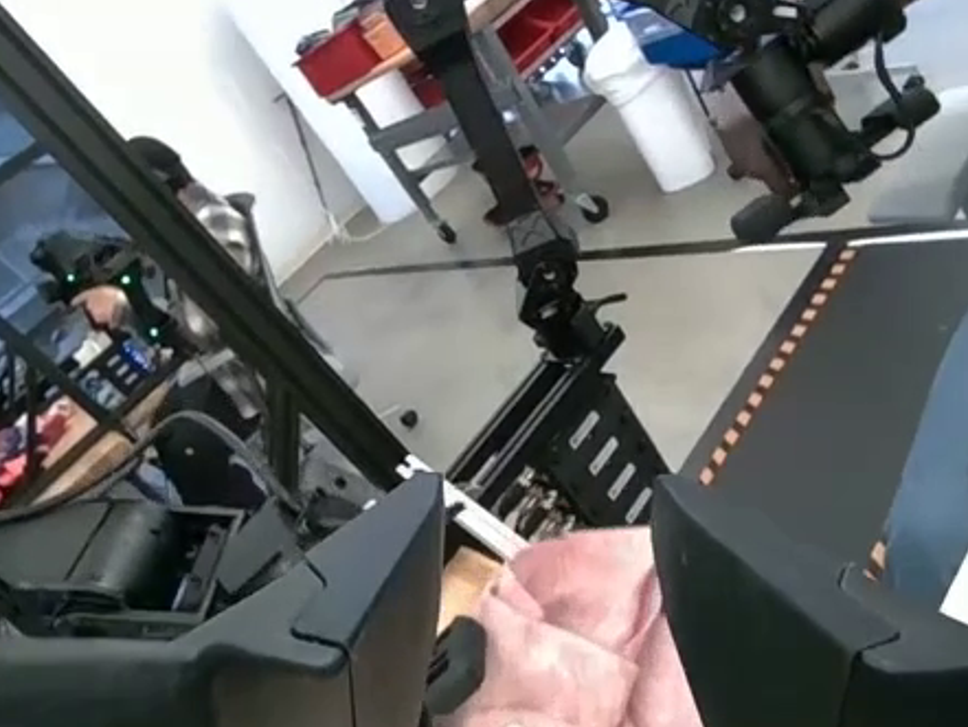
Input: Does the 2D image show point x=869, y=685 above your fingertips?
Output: no
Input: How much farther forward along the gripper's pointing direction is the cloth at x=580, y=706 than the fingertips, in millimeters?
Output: 226 mm
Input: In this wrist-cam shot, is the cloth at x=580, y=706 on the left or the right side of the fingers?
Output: right
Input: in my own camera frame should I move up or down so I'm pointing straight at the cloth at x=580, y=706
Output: down
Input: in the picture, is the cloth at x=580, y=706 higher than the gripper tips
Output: no
